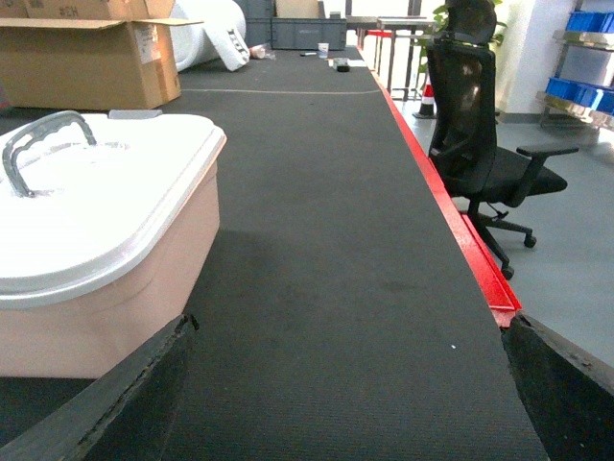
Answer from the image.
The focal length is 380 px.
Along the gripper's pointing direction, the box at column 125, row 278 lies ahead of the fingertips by 146 millimeters.
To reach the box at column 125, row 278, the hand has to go left.
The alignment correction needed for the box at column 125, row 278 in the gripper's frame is 145 millimeters to the left and 92 millimeters down.
